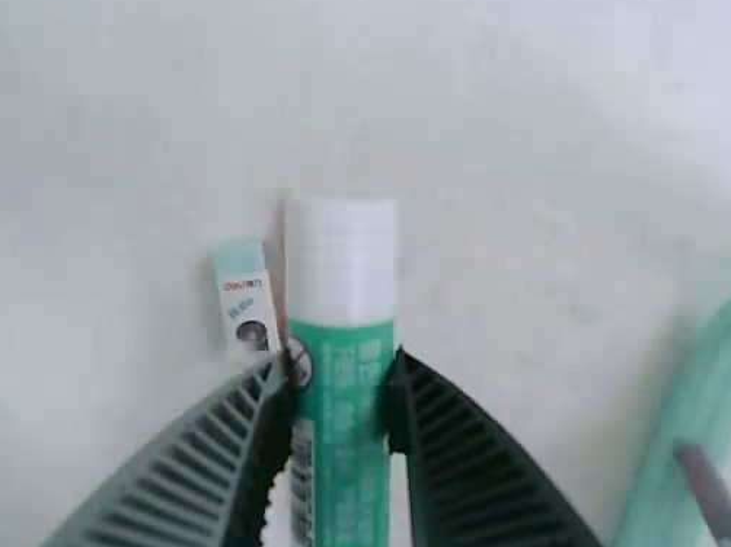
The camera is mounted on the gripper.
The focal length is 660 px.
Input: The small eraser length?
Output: ~37 mm
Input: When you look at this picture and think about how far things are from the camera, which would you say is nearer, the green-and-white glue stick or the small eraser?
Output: the green-and-white glue stick
